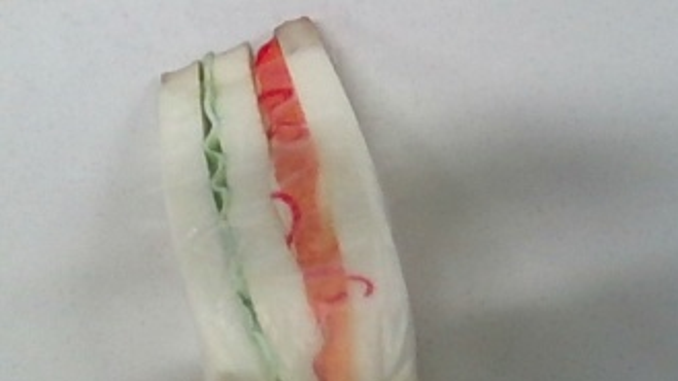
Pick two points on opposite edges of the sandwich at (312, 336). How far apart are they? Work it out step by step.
True size ≈ 4.7 cm
Edge pixels: (205, 357), (410, 319)
Apparent size = √((410 - 205)² + (357 - 319)²) = 208 px
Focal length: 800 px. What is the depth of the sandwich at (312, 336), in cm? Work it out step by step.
Depth = focal length × true size / apparent size = 800 × 4.7 / 208 = 18.1 cm
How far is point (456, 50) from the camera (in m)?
0.232
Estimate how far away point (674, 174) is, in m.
0.242
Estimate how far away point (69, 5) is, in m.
0.224
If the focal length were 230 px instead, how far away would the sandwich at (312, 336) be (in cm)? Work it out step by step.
Depth = focal length × true size / apparent size = 230 × 4.7 / 208 = 5.2 cm
